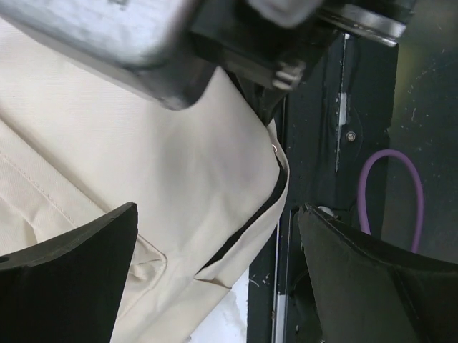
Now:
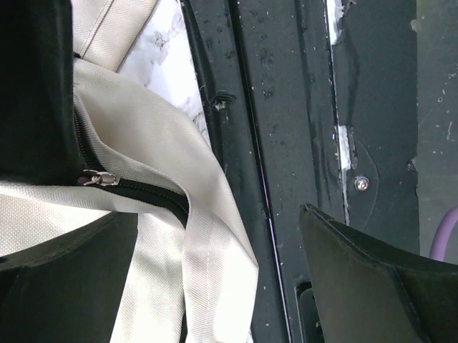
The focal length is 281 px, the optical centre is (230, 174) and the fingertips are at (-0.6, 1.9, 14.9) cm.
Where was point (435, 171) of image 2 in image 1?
[402, 140]
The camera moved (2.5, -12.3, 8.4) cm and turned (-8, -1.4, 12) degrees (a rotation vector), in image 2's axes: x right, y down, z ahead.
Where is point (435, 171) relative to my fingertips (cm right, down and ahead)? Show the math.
Same point in image 1: (402, 140)
Lens distortion: small
Without the rotation = (402, 140) rotated by (8, 1.4, -12) degrees = (402, 61)
Shift in y = 61 - 171 = -110 px
Pixels from centre = 61 - 174 = -113 px
Depth = (focal length * move down - pixels from centre * move ahead) / shift = (281 * (-12.3) - (-113) * 8.4) / (-110) = (-3456.3 - (-949.2)) / (-110) = -2507.1 / (-110) = 22.8 cm
Right of the camera ~ 16.8 cm
Down from the camera ~ -0.3 cm
Offset = (right, down, depth) - fingertips = (16.8, -0.3, 22.8) - (-0.6, 1.9, 14.9) = (17.4, -2.2, 7.9) cm
Is that point where the fingertips would close? no
